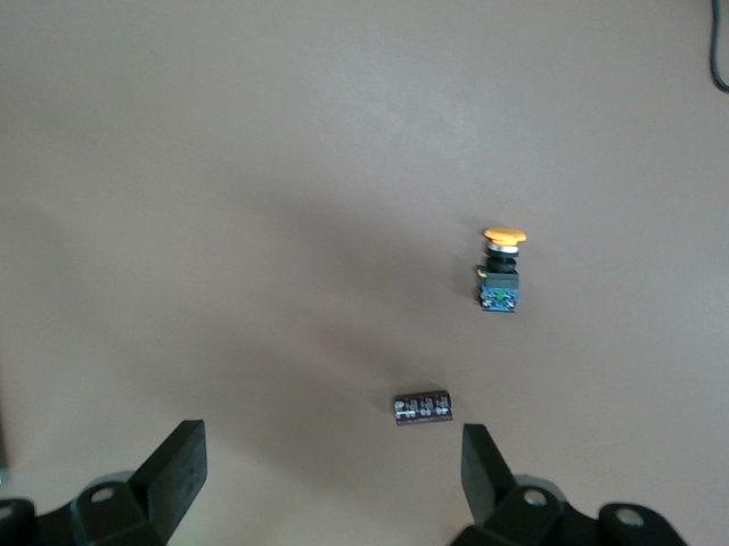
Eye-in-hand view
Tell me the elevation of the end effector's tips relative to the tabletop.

I'd estimate 12.2 in.

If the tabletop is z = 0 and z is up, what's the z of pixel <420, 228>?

It's 0.0 in up.

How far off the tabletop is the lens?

It's 17.9 in up.

